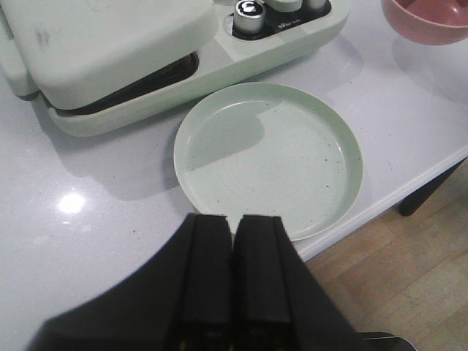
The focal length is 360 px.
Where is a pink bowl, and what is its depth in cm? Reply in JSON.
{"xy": [444, 27], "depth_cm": 38.4}
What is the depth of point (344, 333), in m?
0.069
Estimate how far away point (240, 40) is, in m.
0.376
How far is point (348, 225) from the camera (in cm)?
33.4
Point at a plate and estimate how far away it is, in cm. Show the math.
Pixel: (265, 149)
Opposite edges: (174, 147), (362, 173)
Size in pixels = √((362 − 174)² + (173 − 147)²) = 190 px
Physical size ≈ 18.3 cm
Distance = focal length × physical size / size in pixels = 360 × 18.3 / 190 = 34.7 cm
